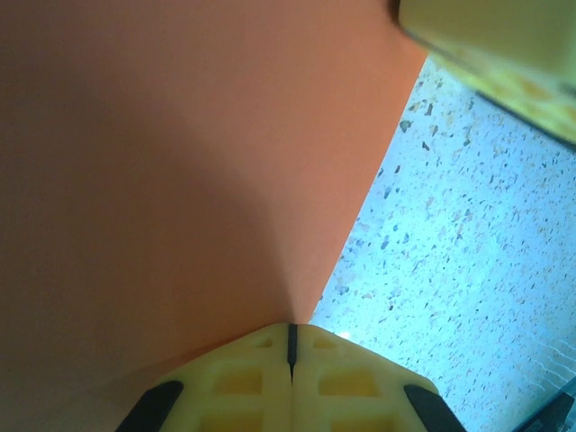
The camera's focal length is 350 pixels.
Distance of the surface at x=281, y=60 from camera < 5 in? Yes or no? yes
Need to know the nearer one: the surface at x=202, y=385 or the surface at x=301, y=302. surface at x=202, y=385
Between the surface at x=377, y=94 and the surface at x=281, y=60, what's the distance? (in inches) 1.1
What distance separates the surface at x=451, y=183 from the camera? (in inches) 4.5
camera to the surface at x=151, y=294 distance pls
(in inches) 2.8
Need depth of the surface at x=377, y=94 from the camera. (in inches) 3.2
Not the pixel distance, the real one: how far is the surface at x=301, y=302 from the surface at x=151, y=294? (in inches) 1.6
